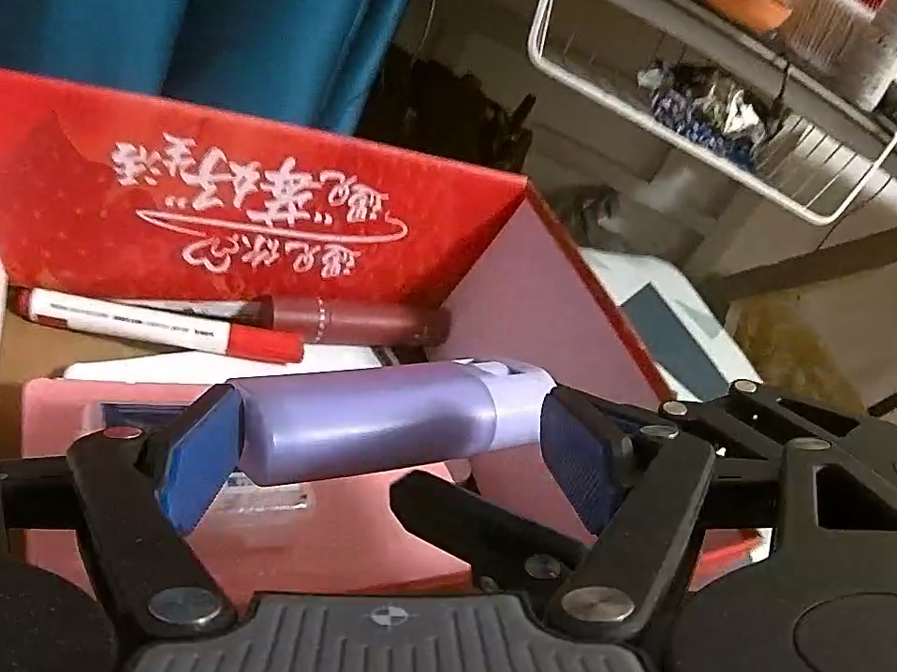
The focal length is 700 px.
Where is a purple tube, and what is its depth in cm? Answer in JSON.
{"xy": [338, 422], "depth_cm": 14.9}
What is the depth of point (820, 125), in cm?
54.4
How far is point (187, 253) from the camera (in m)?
0.332
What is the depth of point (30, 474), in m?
0.087
